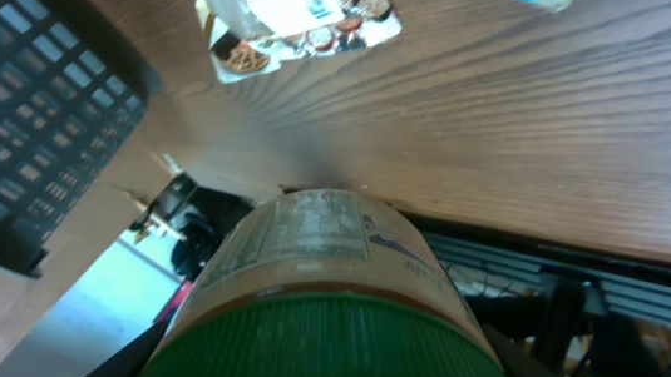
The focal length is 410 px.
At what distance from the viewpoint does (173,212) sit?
3597mm

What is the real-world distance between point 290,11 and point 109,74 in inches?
13.32

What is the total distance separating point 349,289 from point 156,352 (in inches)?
1.44

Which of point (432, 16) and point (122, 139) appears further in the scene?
point (122, 139)

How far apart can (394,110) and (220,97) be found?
0.814 ft

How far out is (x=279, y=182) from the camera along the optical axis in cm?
60.7

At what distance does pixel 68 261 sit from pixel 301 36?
31.51 inches

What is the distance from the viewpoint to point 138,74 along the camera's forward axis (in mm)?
508

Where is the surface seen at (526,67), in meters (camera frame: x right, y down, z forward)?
(0.104, -0.066, 0.221)

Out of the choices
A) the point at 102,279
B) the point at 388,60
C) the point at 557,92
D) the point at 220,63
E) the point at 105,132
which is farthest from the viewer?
the point at 102,279

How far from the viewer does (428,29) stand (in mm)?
238

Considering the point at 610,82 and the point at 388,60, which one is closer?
the point at 610,82

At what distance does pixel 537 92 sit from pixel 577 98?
0.02 m

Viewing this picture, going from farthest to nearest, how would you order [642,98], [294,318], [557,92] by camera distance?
[557,92], [642,98], [294,318]

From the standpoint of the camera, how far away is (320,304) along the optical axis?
0.203ft

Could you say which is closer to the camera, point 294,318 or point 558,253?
point 294,318

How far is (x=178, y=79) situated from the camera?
50.8 cm

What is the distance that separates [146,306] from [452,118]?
4.74 m

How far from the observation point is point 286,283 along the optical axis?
0.219ft

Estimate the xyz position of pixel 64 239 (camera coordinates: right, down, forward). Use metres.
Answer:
(-0.545, 0.104, 0.808)

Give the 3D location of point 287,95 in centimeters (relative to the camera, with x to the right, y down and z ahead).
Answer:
(-4.5, -8.8, 38.8)

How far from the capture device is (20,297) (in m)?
0.78

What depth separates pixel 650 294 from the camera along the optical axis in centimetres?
29.3
